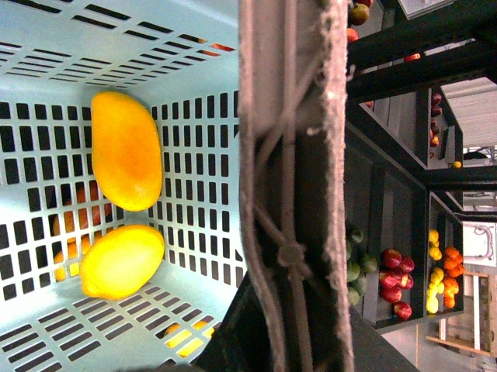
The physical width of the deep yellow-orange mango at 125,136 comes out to 6.1 centimeters.
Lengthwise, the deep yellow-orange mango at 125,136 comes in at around 10.8 centimeters.
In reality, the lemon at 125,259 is 6.1 centimeters wide.
